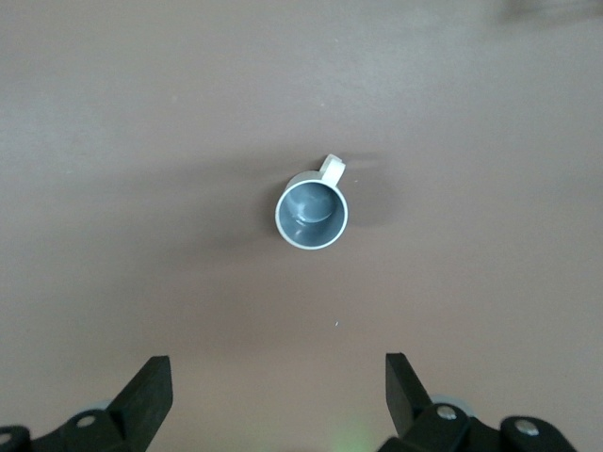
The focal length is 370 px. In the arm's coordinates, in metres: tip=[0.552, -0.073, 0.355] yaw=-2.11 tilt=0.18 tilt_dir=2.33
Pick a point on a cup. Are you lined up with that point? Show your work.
Cup: pixel (311, 216)
Spot straight below the gripper: (305, 197)
Gap right in the picture ~ 0.008 m
Gap up in the picture ~ -0.027 m
Picture right, in the arm's axes = (cos(yaw), sin(yaw)) = (cos(-2.11), sin(-2.11)) = (-0.513, -0.858)
Picture up, in the arm's axes = (-sin(yaw), cos(yaw)) = (0.858, -0.513)
Move = gap right * picture right + gap up * picture up = 0.008 * (-0.513, -0.858) + (-0.027) * (0.858, -0.513) = (-0.027, 0.007) m
Goal = tip + move = (0.552, -0.073) + (-0.027, 0.007) = (0.525, -0.066) m
Distance to move = sqrt((-0.027)**2 + 0.007**2) = 0.028 m
Lined up (within 0.02 m)? 0.028 >= 0.02, so no
